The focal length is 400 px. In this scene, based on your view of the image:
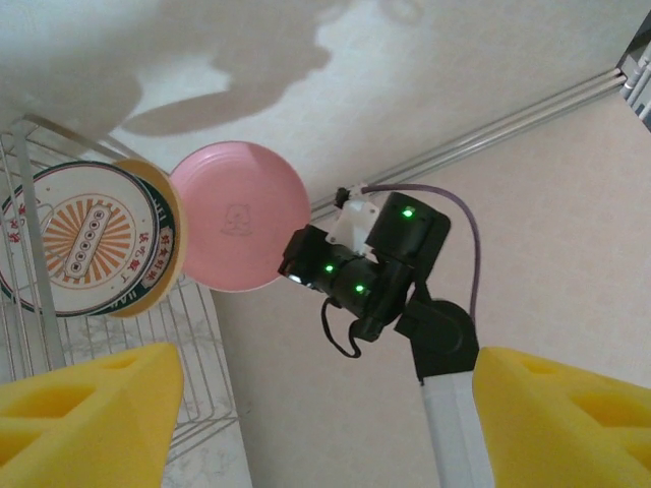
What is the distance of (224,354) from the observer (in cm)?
88.8

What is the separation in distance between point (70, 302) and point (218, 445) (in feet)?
1.303

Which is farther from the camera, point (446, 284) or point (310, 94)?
point (446, 284)

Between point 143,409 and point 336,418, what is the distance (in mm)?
767

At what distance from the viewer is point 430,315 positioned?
34.7 cm

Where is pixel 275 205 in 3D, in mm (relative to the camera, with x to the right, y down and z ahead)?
(-67, -50, 548)

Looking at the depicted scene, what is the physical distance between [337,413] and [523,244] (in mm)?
488

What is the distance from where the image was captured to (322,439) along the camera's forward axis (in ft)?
2.536

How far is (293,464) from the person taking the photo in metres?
0.776

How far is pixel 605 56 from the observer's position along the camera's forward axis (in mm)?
724

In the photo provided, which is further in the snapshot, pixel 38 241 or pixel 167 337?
pixel 167 337

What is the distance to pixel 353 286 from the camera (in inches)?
15.04

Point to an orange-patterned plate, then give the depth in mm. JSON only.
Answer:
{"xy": [86, 240], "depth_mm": 448}

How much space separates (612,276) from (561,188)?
185 mm

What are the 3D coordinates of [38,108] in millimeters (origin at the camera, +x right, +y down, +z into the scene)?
(-346, -162, 477)

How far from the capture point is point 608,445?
0.181 feet

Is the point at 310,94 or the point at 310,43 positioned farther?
the point at 310,94

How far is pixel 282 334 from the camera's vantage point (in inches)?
33.90
